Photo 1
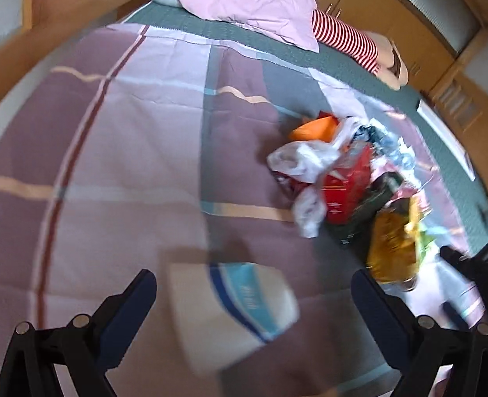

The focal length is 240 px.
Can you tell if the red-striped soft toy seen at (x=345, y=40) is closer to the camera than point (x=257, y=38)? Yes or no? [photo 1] No
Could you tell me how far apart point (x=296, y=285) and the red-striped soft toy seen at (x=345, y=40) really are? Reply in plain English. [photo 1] That's roughly 103.4 cm.
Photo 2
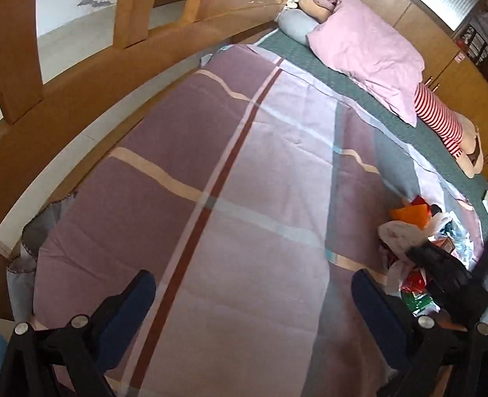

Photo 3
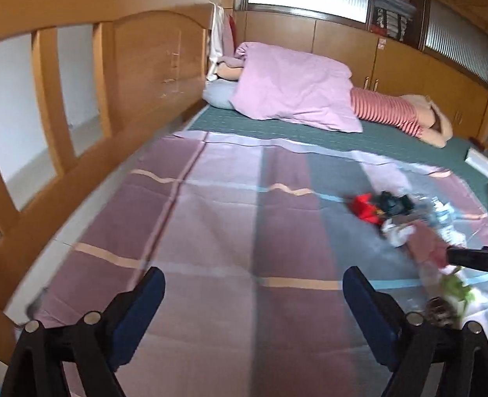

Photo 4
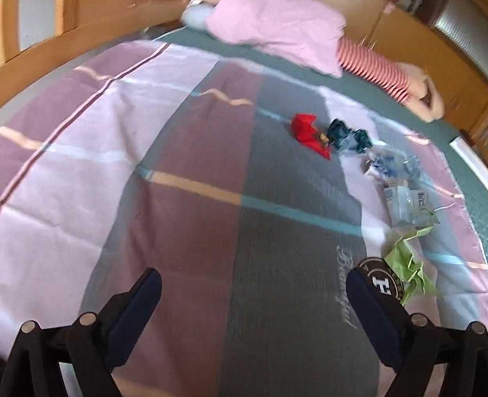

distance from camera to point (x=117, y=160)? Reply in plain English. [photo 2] 21.4 cm, roughly.
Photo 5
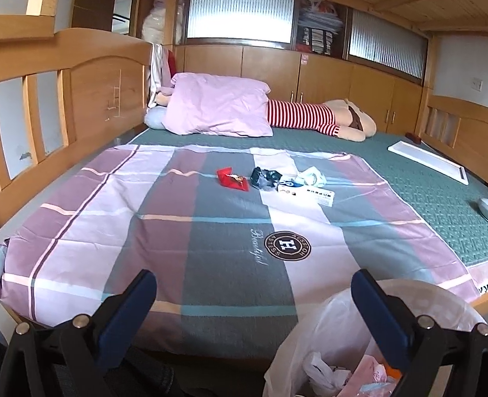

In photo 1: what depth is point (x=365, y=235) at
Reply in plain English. Estimated at 28.4 cm.
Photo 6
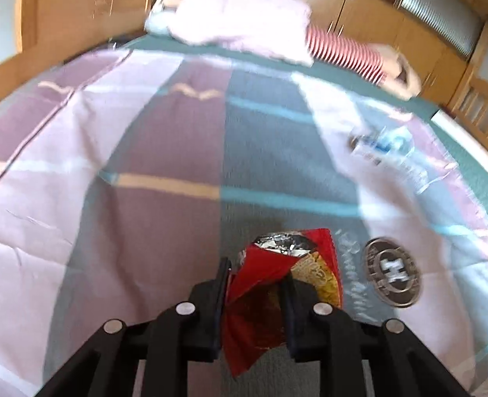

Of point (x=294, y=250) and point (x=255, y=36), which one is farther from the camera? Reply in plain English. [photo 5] The more distant is point (x=255, y=36).
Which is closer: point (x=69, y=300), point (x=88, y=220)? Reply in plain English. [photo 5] Point (x=69, y=300), by the look of it.
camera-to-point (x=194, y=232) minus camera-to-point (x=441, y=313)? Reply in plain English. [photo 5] Around 22.4 cm, I think.
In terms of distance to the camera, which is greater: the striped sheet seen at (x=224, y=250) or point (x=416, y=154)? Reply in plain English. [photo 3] Looks like point (x=416, y=154).
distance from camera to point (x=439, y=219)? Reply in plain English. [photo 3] It's about 34.4 cm away.
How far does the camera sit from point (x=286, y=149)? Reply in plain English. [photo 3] The camera is 60.3 cm from point (x=286, y=149).
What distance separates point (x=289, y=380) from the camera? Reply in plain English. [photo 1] I'd estimate 16.5 cm.
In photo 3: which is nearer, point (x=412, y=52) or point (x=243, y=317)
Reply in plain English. Point (x=243, y=317) sits closer.
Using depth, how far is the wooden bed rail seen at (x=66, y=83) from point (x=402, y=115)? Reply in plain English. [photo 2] Best guess: 85.9 cm.
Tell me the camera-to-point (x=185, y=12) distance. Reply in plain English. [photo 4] 68.0 cm, roughly.
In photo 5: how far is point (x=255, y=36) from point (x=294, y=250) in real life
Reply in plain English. Roughly 150.7 cm.
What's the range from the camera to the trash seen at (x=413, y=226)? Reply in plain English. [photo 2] Around 25.9 cm.
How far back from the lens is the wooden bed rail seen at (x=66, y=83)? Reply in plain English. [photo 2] The camera is 14.4 cm from the wooden bed rail seen at (x=66, y=83).
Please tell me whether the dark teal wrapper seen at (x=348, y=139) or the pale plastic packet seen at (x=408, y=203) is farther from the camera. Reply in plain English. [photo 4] That would be the dark teal wrapper.
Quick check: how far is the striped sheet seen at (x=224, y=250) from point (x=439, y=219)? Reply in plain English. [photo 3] That's roughly 40.4 cm.
